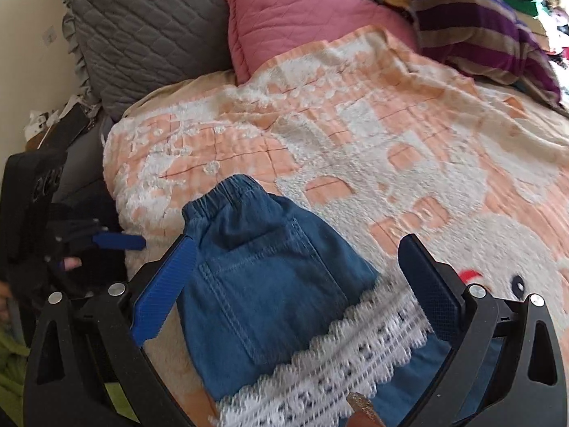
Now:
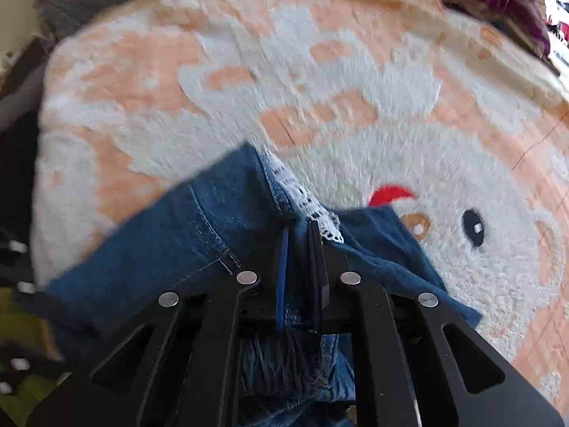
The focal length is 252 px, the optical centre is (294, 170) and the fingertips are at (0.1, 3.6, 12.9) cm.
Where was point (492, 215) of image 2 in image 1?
[529, 274]
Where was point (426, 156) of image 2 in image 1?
[484, 242]
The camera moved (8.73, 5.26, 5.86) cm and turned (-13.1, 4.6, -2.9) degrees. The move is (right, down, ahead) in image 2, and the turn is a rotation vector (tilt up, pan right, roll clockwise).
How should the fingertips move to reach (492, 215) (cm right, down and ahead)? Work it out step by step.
Match in image 1: (529, 274)
Lens distortion: too large to triangulate
Depth by eye ≈ 16.5 cm
Right of the camera ≈ 17.1 cm
Down from the camera ≈ 3.9 cm
Offset = (right, down, depth) − fingertips = (17.1, 3.9, 16.5) − (0.1, 3.6, 12.9) = (17.0, 0.3, 3.6) cm
Between the fingers? no
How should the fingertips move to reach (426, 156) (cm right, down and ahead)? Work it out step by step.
Match in image 1: (484, 242)
Lens distortion: too large to triangulate
Depth by eye ≈ 19.6 cm
Right of the camera ≈ 11.4 cm
Down from the camera ≈ -1.2 cm
Offset = (right, down, depth) − fingertips = (11.4, -1.2, 19.6) − (0.1, 3.6, 12.9) = (11.3, -4.8, 6.7) cm
Between the fingers? no
